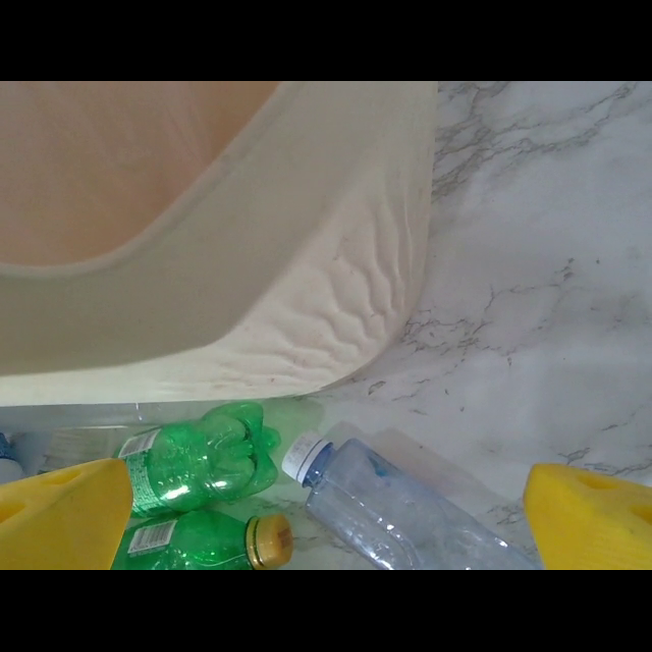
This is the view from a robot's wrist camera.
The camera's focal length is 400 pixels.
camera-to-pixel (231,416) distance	0.258 meters
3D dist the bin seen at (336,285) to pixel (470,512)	0.203 meters
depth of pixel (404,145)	0.109 meters
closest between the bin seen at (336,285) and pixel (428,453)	The bin seen at (336,285)
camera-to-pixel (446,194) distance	0.303 meters
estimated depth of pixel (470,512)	0.254 meters
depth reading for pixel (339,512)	0.261 meters
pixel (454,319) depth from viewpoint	0.282 meters
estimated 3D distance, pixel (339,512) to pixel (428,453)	0.070 meters
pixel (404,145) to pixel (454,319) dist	0.192 meters
